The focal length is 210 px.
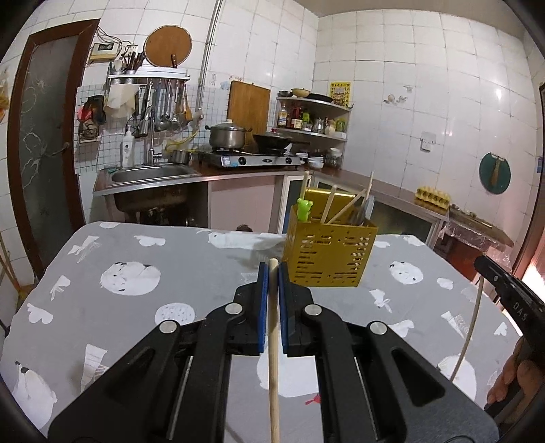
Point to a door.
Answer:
(44, 159)

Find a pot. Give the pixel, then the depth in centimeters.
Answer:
(226, 136), 126.8 centimeters

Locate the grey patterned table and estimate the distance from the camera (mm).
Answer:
(136,306), 253 mm

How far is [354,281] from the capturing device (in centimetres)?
38.1

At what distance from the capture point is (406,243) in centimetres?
58.4

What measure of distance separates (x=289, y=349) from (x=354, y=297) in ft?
1.127

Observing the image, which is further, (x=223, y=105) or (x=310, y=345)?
(x=223, y=105)

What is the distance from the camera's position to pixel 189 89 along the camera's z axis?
1.279 metres

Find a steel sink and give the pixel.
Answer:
(149,173)

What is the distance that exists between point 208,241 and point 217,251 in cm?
4.4

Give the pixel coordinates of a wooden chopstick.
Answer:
[273,357]

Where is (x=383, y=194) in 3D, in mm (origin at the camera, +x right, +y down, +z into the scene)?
(752, -158, 1282)

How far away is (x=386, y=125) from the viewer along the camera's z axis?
1.635 metres

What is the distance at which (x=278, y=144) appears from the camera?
61.37 inches

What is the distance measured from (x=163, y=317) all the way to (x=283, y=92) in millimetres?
2091

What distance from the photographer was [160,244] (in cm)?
41.7

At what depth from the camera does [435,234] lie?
103.8 centimetres

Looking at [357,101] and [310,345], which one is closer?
[310,345]

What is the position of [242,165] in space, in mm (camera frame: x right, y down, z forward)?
(-188, -319, 1263)

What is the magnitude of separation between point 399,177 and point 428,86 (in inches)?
37.33

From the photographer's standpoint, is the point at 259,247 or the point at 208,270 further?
the point at 259,247

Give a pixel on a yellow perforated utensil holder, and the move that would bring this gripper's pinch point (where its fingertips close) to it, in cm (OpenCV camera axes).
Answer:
[329, 256], offset (9.9, 3.3, 22.4)

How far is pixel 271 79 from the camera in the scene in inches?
67.84
